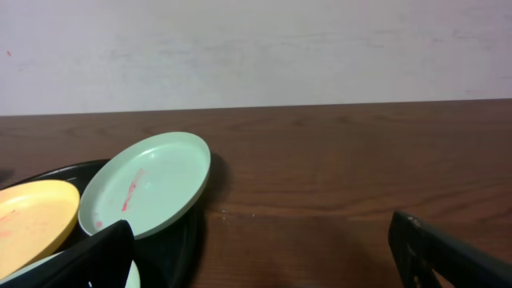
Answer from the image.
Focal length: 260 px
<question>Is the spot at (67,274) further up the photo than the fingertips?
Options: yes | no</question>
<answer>no</answer>
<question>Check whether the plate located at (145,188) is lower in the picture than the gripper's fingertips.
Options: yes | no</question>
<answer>no</answer>
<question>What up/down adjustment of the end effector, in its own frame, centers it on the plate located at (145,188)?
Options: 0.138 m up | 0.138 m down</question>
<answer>0.138 m down</answer>
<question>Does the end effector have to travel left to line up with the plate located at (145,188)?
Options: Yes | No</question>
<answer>Yes</answer>
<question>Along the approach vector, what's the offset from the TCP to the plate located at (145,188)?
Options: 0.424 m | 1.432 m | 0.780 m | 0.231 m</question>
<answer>0.231 m</answer>
